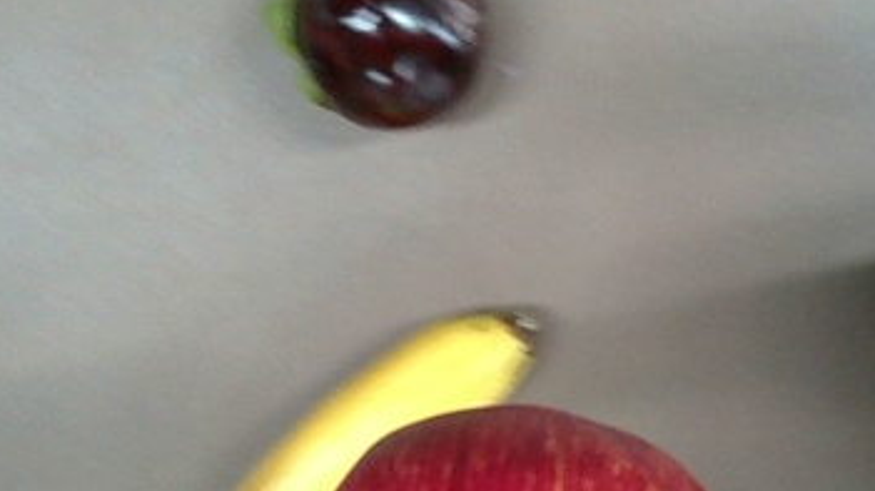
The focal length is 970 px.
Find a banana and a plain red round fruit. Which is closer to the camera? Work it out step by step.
Banana: pixel (462, 362), depth ≈ 31.6 cm
Plain red round fruit: pixel (390, 16), depth ≈ 27.0 cm
Compare the depths: 27.0 < 31.6
Answer: plain red round fruit
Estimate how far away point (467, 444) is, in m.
0.12
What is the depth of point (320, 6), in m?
0.27
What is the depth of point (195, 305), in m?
0.33
